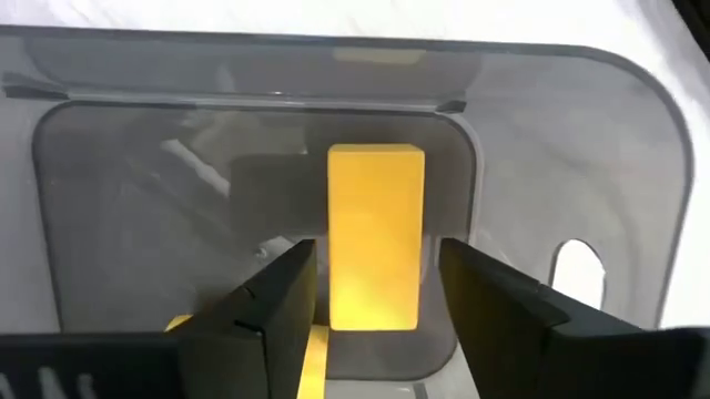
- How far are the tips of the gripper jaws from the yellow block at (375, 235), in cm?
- ~0.8 centimetres
